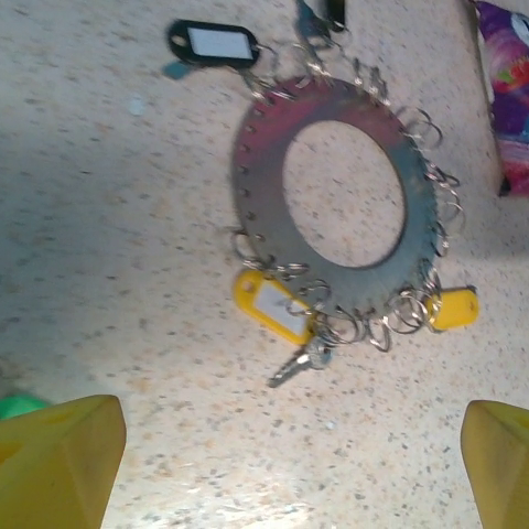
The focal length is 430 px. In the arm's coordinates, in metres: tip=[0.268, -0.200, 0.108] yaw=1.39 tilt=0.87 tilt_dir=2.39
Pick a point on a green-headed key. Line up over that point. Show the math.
Green-headed key: pixel (9, 406)
Where the gripper would land: (164, 392)
Offset right in the picture ≈ -0.054 m
Offset up in the picture ≈ -0.003 m
Picture right, in the arm's axes = (cos(yaw), sin(yaw)) = (cos(1.39), sin(1.39)) = (0.180, 0.984)
Picture up, in the arm's axes = (-sin(yaw), cos(yaw)) = (-0.984, 0.180)
Move = offset right × picture right + offset up × picture up = -0.054 × (0.180, 0.984) + (-0.003) × (-0.984, 0.180) = (-0.007, -0.054) m
Target = tip + move = (0.268, -0.200) + (-0.007, -0.054) = (0.261, -0.254) m
Length of the move = √((-0.007)² + (-0.054)²) = 0.054 m
Lined up to begin with (within 0.02 m)? 0.054 ≥ 0.02, so no
